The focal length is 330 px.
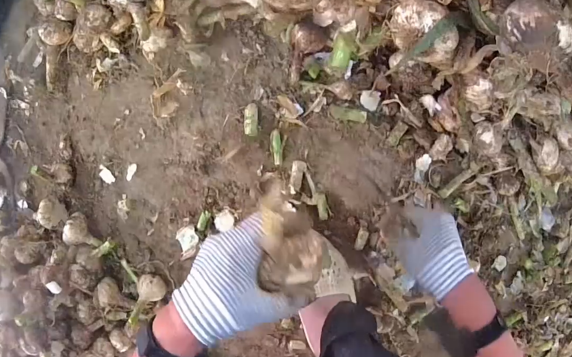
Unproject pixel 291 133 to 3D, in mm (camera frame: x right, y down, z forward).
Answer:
(9, -63, 449)

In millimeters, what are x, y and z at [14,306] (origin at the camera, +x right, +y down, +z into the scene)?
(-481, 212, 392)

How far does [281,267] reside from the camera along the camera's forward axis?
0.26m

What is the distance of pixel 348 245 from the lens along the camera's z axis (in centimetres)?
45.8

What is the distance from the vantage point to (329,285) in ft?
1.43

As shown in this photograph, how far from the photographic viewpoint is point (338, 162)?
17.55 inches

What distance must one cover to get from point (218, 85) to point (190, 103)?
0.05 meters

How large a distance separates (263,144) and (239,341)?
34.7 cm

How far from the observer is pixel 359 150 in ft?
1.45

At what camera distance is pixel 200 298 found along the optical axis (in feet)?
0.83

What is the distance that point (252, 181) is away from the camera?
0.46 m

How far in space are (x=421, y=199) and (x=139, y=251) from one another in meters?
0.45

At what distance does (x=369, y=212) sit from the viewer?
45.4 centimetres

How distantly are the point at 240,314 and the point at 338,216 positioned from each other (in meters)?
0.25

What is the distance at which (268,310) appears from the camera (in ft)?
0.82

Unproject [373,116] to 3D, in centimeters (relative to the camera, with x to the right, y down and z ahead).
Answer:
(12.2, -8.8, 43.9)
